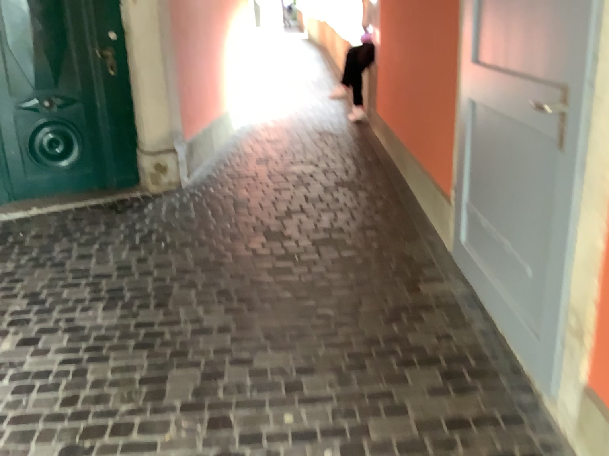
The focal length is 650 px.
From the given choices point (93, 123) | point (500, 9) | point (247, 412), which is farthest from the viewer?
point (93, 123)

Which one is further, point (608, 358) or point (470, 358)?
point (470, 358)

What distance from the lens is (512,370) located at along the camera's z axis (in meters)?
2.48

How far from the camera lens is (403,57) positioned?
15.5 feet

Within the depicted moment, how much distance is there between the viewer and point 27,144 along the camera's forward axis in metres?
4.43

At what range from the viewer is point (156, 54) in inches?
175

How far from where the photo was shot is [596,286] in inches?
73.1

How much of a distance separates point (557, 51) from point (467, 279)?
4.68 ft

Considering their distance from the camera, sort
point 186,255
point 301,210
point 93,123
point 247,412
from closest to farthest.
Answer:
1. point 247,412
2. point 186,255
3. point 301,210
4. point 93,123

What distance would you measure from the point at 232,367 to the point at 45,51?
2830 millimetres

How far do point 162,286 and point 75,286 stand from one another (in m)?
0.45

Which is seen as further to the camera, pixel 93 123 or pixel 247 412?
pixel 93 123

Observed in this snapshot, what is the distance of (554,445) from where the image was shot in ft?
6.88

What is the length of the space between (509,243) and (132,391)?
1573 millimetres

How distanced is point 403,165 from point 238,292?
2.09m

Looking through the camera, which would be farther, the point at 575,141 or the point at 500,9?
the point at 500,9

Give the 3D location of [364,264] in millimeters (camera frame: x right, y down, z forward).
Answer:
(326, 200, 3477)

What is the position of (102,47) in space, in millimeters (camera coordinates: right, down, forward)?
(-1384, -1234, 4456)

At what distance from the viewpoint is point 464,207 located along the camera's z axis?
10.7ft

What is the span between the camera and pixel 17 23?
4.20 metres

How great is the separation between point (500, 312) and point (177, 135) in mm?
2847

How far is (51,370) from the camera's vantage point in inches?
102

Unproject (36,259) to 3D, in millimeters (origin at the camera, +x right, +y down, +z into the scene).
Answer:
(-1516, 175, 3673)
